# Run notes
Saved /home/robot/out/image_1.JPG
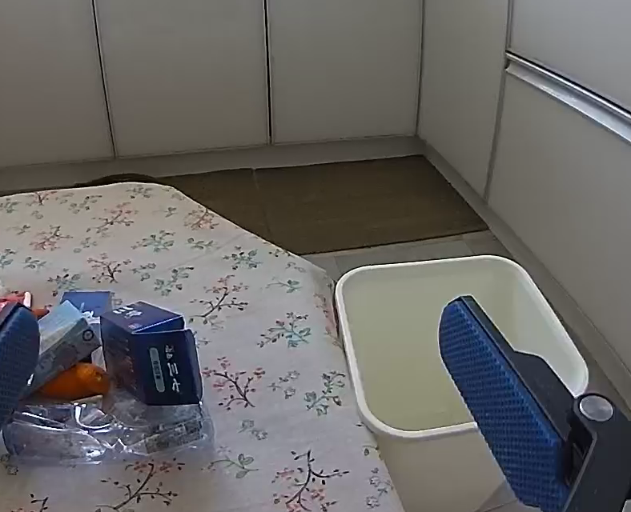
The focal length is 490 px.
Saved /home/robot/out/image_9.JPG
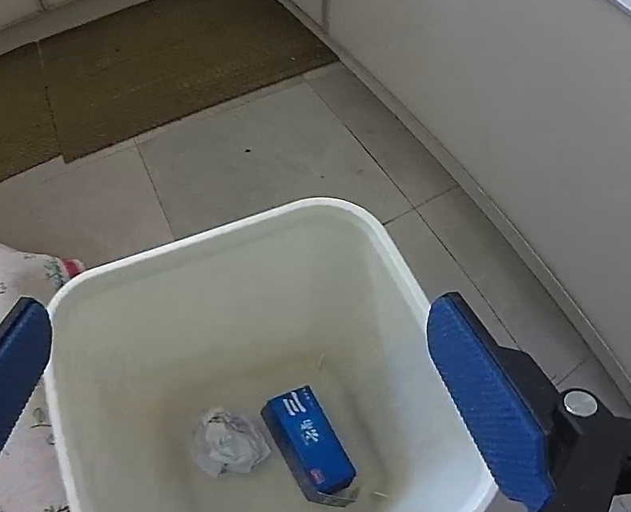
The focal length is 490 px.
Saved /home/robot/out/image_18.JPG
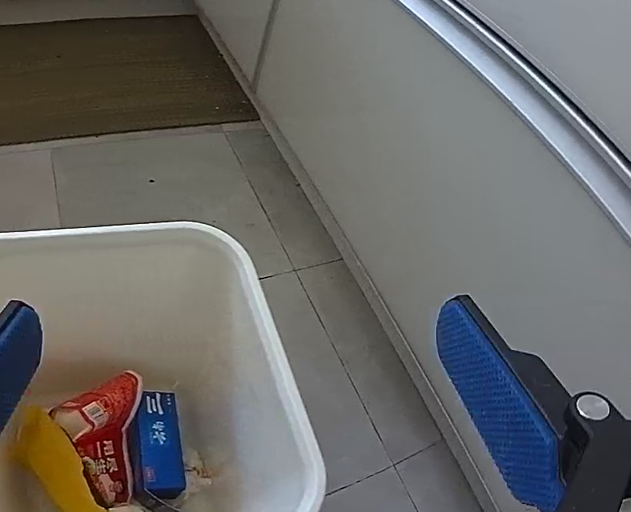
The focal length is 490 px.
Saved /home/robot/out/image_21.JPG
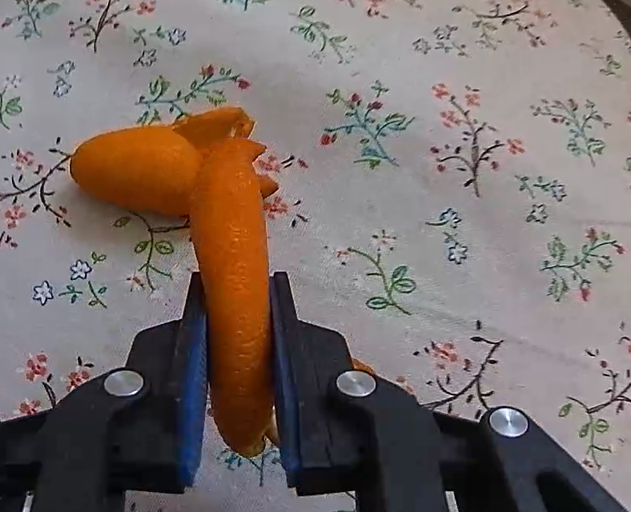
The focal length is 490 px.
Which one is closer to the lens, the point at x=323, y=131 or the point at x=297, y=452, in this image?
The point at x=297, y=452.

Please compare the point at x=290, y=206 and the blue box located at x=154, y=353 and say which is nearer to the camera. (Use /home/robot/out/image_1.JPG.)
The blue box located at x=154, y=353.

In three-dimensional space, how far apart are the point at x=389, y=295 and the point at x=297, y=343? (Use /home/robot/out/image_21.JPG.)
10.4cm.

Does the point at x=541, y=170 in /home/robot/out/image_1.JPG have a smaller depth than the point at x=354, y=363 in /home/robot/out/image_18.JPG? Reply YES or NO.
NO.

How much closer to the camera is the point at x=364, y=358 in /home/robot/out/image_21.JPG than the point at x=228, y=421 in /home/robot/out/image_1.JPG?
19.7cm.

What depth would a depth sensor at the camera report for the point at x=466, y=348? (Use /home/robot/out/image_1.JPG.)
10.8cm.

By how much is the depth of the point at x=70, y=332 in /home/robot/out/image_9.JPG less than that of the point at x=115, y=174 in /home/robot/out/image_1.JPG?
93.1cm.

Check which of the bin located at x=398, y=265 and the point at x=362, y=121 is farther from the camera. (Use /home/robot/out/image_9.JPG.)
The point at x=362, y=121.

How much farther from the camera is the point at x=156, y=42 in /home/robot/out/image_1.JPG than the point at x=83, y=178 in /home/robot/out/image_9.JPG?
35.5cm.

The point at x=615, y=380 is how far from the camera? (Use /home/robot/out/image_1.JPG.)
65.3cm.

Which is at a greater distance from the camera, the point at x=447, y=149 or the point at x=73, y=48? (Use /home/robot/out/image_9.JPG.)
The point at x=73, y=48.

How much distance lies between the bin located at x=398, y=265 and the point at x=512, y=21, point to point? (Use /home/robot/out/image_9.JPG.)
25.5cm.

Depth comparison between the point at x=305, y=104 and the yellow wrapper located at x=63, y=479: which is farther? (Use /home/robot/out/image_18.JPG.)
The point at x=305, y=104.

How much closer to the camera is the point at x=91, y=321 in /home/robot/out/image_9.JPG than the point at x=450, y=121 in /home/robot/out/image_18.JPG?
13.2cm.

